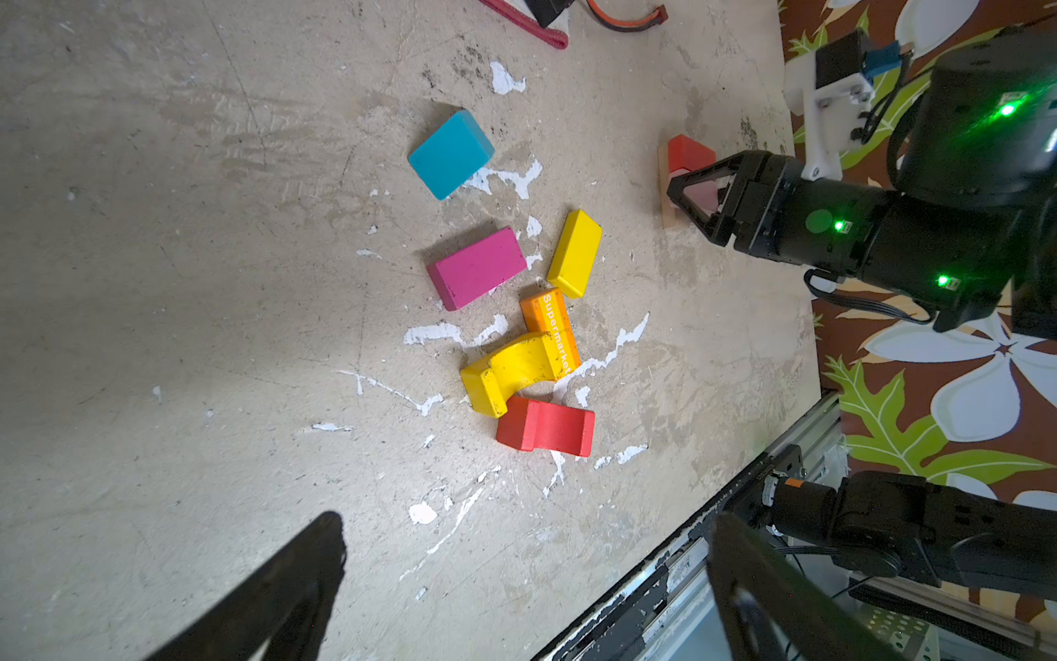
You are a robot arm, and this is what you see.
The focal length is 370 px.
(1) If the picture were flipped upside down, would the yellow bar located at (581, 235) be above the red block located at (537, 425)? Answer in JSON.
Solution: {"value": "no"}
(2) If pixel rows were numbered from the bottom of the photo upward, which of the yellow bar located at (581, 235) or the red block located at (537, 425) would sit on a lower-numbered row? Answer in JSON.
Solution: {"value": "the red block"}
